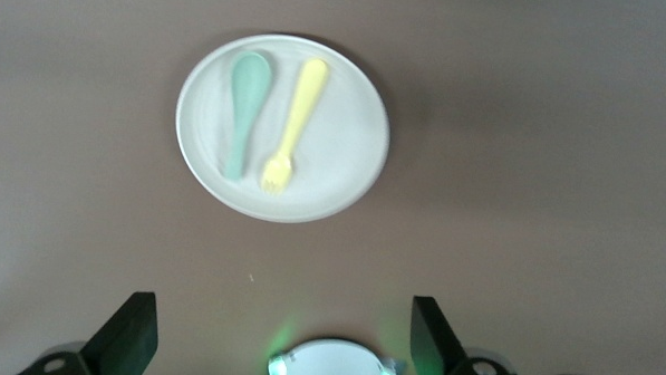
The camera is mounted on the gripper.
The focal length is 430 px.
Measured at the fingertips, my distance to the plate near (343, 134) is 0.279 m.
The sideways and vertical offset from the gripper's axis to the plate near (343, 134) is 0.040 m to the right and 0.061 m up.
